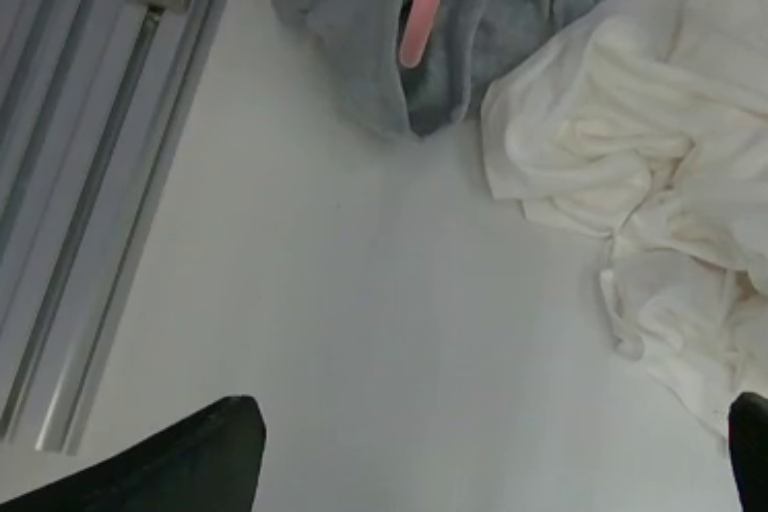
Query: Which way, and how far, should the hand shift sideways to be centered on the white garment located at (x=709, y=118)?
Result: 0.118 m right.
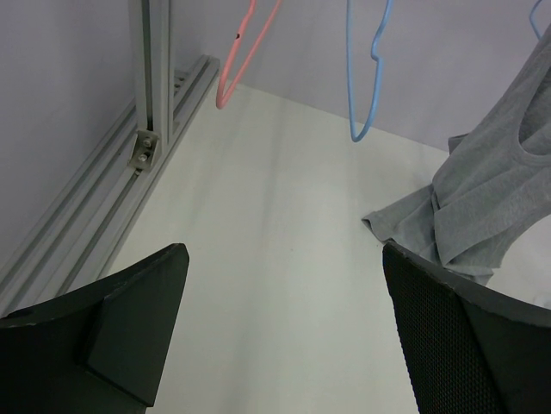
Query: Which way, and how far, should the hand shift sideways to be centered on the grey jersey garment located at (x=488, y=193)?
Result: 0.286 m right.
